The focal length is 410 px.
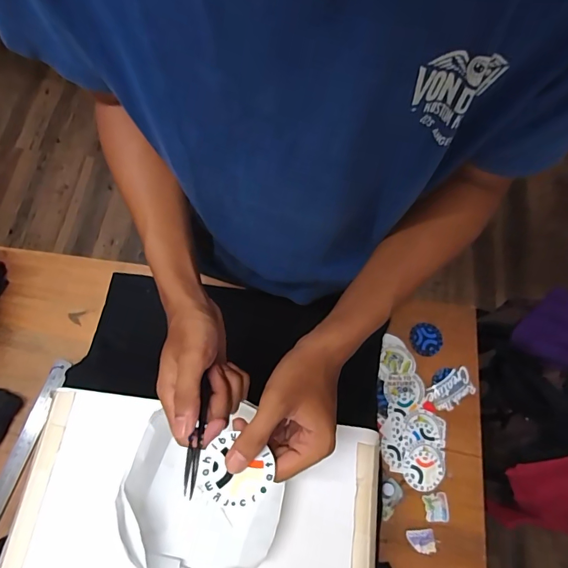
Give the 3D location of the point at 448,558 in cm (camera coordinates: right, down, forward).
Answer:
(24.0, 40.0, 59.8)

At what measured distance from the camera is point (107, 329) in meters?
0.667

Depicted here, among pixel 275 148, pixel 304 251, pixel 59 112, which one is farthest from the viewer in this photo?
pixel 59 112

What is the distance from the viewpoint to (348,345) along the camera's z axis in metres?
0.369

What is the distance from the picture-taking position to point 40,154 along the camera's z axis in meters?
1.737

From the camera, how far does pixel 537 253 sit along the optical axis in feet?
5.276

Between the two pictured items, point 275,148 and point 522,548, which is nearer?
point 275,148

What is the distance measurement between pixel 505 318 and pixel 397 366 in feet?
1.390

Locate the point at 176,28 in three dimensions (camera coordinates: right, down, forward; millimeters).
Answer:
(-67, -161, 258)

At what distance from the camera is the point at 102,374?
0.637 m

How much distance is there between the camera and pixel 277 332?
63.8 centimetres

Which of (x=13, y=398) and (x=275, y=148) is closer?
(x=275, y=148)

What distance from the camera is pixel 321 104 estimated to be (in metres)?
0.278

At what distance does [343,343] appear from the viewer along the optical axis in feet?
1.203

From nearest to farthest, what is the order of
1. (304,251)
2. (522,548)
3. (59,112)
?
1. (304,251)
2. (522,548)
3. (59,112)

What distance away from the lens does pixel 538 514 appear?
83.4cm

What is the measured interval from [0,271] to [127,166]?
45.2 centimetres

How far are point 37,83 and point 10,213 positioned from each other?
689 mm

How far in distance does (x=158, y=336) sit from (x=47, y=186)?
4.360 ft

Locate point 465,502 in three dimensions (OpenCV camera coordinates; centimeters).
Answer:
(27.7, 33.3, 62.5)

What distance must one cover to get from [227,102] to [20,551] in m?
0.502

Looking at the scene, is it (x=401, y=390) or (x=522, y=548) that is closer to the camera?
(x=401, y=390)

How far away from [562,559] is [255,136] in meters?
1.684
